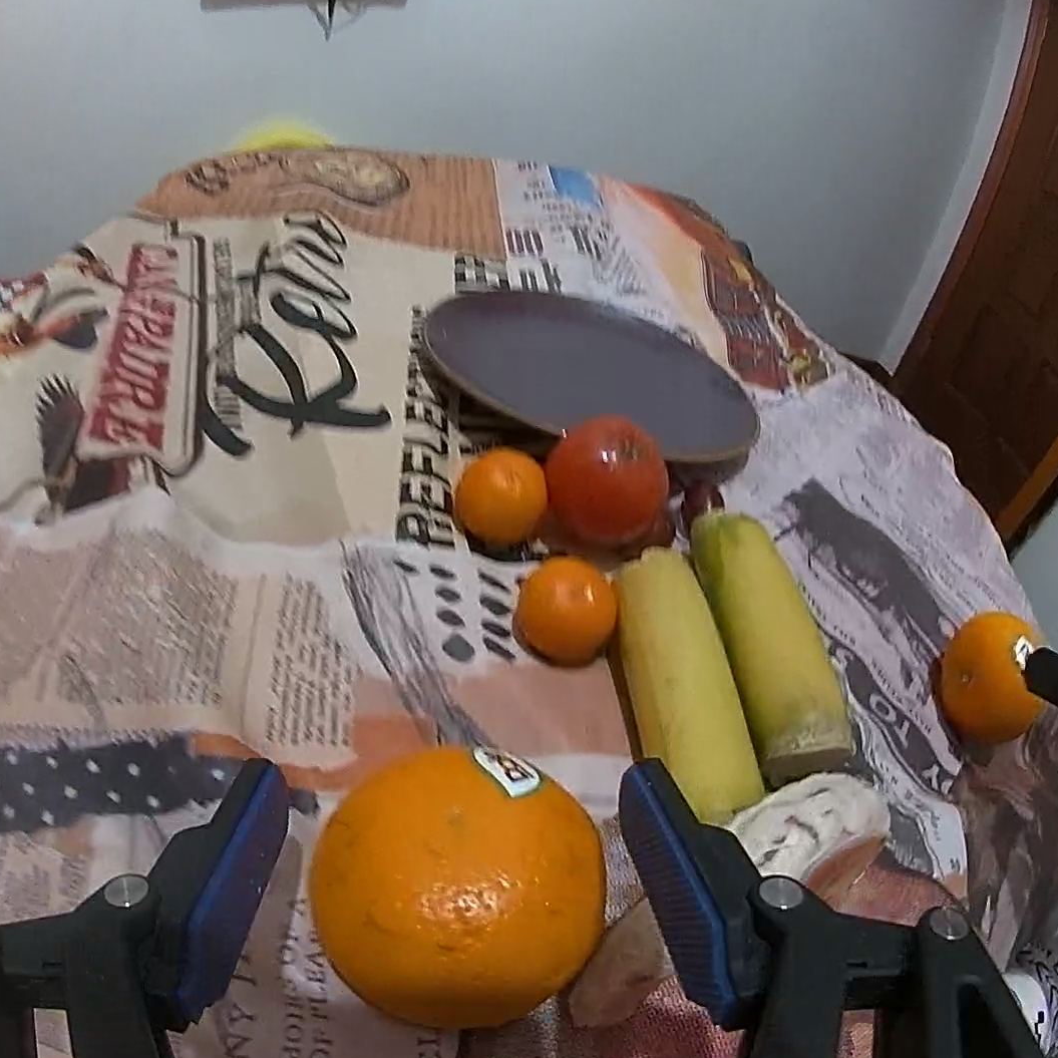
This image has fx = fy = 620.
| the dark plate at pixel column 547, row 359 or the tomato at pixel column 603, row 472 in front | tomato |
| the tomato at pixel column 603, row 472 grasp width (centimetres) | 4.7 |
